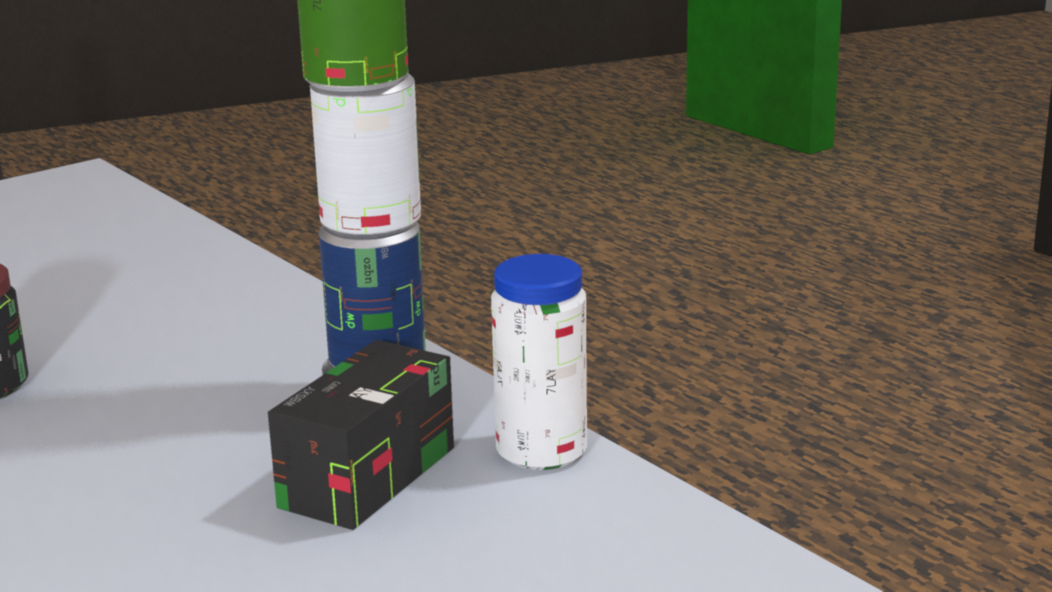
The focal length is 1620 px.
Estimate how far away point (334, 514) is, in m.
1.075
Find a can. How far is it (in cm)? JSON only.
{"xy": [367, 159], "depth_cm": 113.8}
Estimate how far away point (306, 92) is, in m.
4.729
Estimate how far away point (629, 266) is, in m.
3.477
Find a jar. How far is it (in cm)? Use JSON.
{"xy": [539, 360], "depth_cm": 110.3}
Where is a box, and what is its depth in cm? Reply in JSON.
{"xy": [361, 433], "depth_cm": 106.0}
